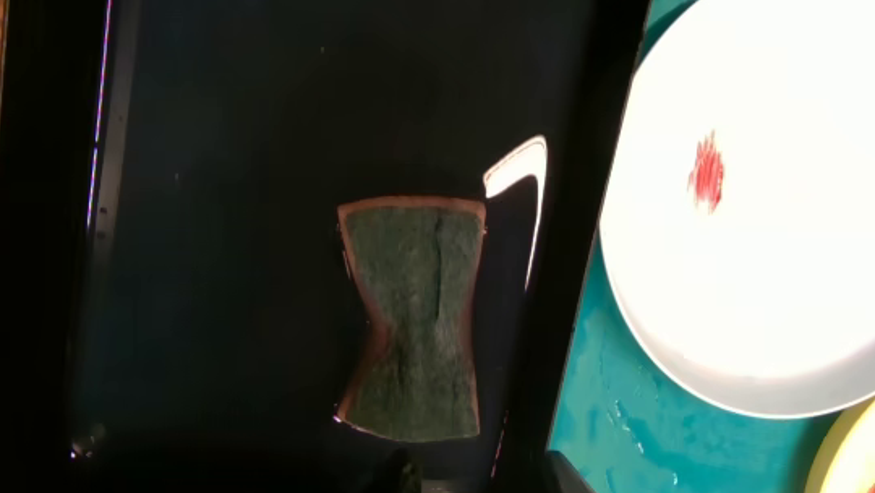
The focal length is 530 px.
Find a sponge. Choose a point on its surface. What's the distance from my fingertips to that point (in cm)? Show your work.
Where the fingertips would meet: at (474, 474), depth ≈ 9.5 cm
Sponge: at (414, 321), depth ≈ 19.5 cm
Ahead = object depth − fingertip depth = 19.5 − 9.5 = 10.0 cm
Right of the fingertips ≈ -2.3 cm
Down from the fingertips ≈ -2.1 cm
Straight-line distance = √(ahead² + right² + down²) = √(10.0² + (-2.3)² + (-2.1)²) = 10.5 cm
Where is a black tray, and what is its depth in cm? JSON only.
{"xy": [251, 125], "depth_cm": 19.8}
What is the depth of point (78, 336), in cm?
19.9
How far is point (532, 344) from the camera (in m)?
0.223
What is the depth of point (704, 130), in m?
0.219
